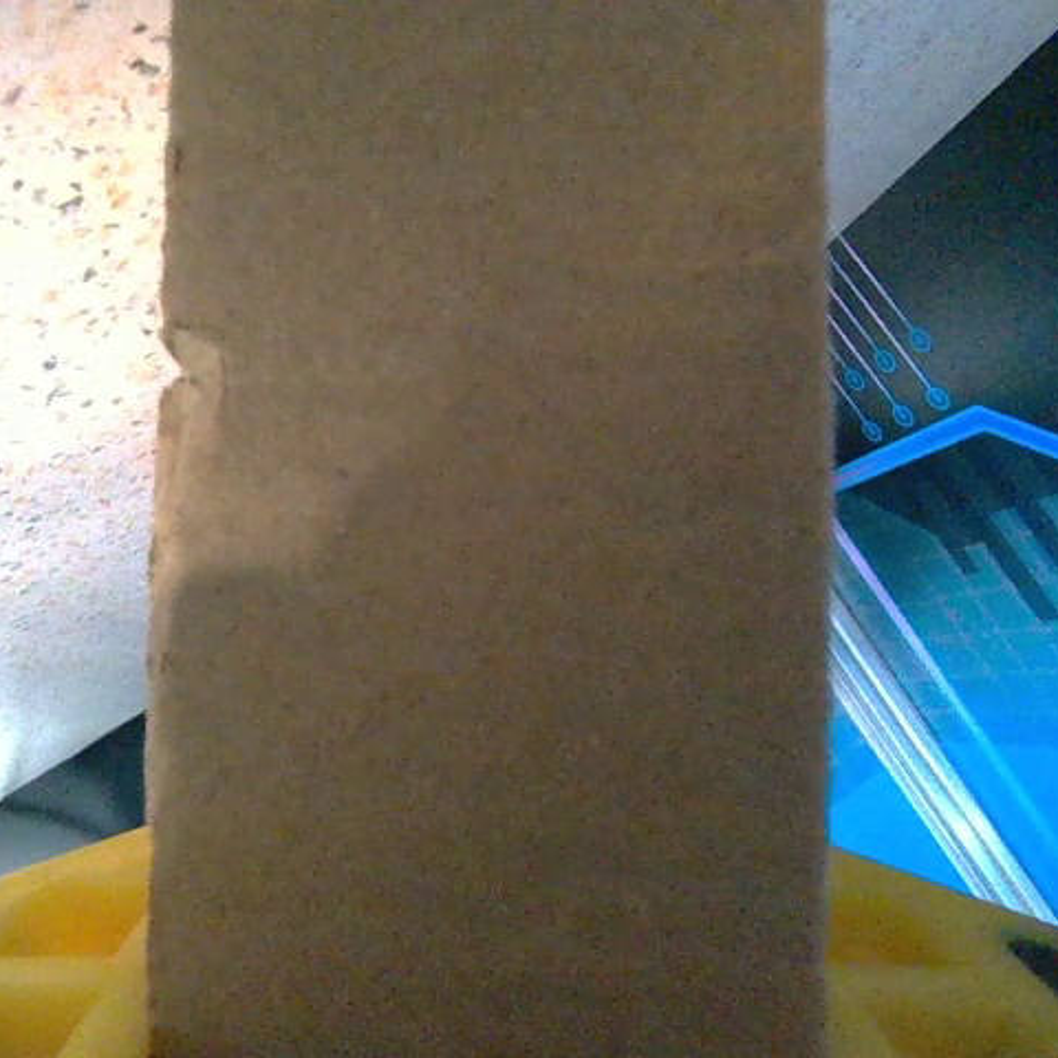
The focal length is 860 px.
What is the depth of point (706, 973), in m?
0.050
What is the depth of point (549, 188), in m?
0.050
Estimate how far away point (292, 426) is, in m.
0.051
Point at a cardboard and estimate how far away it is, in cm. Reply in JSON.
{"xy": [490, 563], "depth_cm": 5.1}
